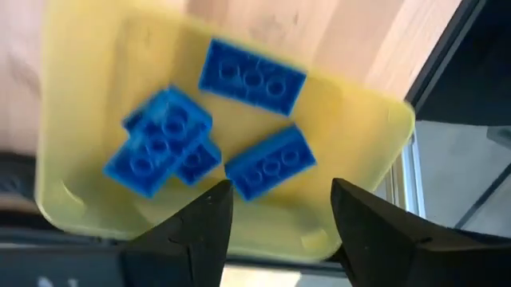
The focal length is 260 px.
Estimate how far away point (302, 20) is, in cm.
17.9
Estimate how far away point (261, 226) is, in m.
0.21
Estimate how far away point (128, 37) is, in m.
0.16
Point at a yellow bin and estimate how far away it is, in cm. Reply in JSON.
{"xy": [351, 119], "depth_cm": 22.6}
